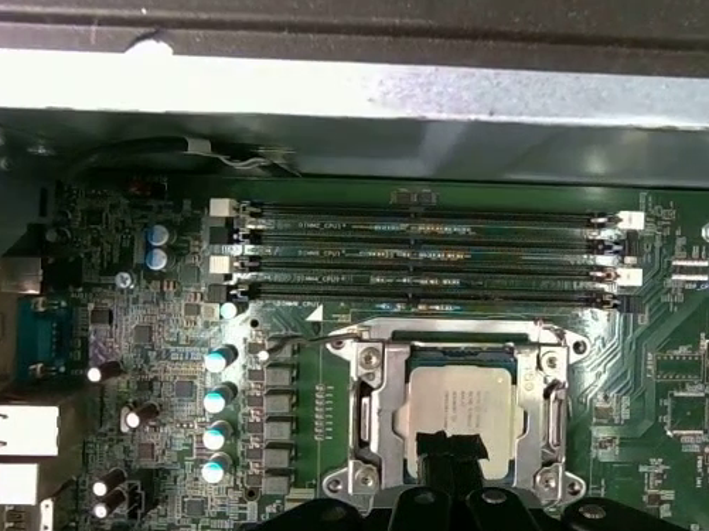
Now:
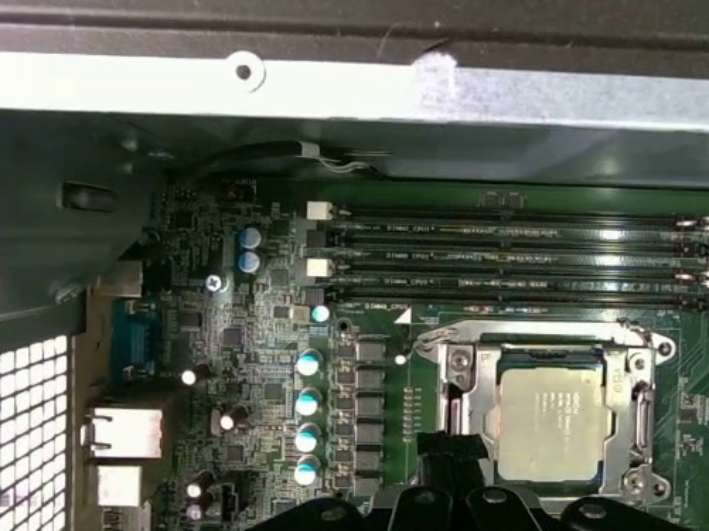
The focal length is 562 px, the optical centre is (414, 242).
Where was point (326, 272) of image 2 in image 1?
[228, 269]
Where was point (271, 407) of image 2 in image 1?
[182, 404]
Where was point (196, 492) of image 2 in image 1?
[101, 489]
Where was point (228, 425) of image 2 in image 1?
[134, 422]
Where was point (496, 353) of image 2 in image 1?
[405, 350]
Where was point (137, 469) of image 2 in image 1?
[35, 467]
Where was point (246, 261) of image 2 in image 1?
[154, 258]
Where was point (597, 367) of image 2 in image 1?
[509, 365]
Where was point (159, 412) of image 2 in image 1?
[56, 409]
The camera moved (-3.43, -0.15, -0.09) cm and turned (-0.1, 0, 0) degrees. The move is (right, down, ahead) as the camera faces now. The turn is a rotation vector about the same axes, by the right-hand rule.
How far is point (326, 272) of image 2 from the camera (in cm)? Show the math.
Same point in image 1: (228, 269)
Lens distortion: small
Corrected for the turn = (228, 269) rotated by (0.1, 0, 0) degrees = (228, 268)
Parallax in x = 228 − 326 = -98 px
Pixels from centre = 228 − 414 = -186 px
Depth = (focal length × move right − pixels from centre × move ahead) ÷ parallax = (562 × (-3.43) − (-186) × (-0.09)) ÷ (-98) = (-1927.66 − 16.74) ÷ (-98) = -1944.4 ÷ (-98) = 19.8 cm
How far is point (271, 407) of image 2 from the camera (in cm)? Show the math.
Same point in image 1: (182, 404)
Lens distortion: small
Corrected for the turn = (182, 404) rotated by (0.1, 0, 0) degrees = (182, 403)
Parallax in x = 182 − 271 = -89 px
Pixels from centre = 182 − 414 = -232 px
Depth = (focal length × move right − pixels from centre × move ahead) ÷ parallax = (562 × (-3.43) − (-232) × (-0.09)) ÷ (-89) = (-1927.66 − 20.88) ÷ (-89) = -1948.54 ÷ (-89) = 21.9 cm
